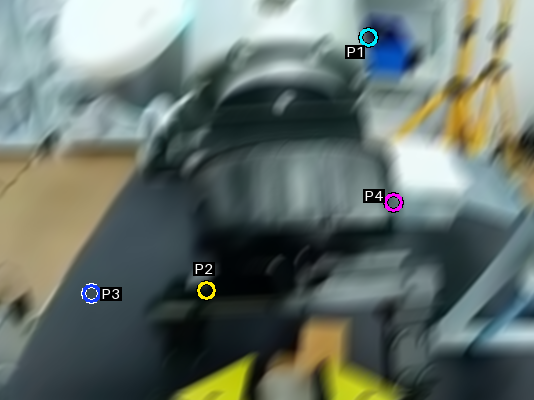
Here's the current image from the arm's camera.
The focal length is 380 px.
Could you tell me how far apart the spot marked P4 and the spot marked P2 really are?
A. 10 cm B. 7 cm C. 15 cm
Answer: A. 10 cm
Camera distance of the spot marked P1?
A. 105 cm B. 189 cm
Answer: B. 189 cm
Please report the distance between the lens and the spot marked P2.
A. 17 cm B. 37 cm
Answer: A. 17 cm
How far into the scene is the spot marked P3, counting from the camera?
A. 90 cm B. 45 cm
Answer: B. 45 cm
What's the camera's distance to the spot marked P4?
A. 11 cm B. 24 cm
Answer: A. 11 cm
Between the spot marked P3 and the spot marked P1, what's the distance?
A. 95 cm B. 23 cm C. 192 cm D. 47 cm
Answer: C. 192 cm
